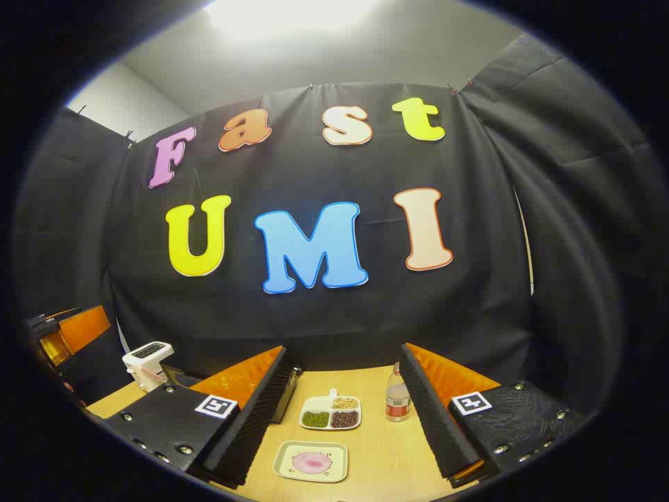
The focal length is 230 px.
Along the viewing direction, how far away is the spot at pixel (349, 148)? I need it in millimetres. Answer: 703 millimetres.
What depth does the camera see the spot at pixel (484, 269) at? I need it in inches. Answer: 26.0 inches.
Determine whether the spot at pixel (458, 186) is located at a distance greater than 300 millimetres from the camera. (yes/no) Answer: Yes.
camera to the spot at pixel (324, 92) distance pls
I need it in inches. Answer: 28.2 inches.
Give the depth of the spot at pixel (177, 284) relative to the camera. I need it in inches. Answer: 27.2 inches.
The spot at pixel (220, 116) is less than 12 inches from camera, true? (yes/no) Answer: No.
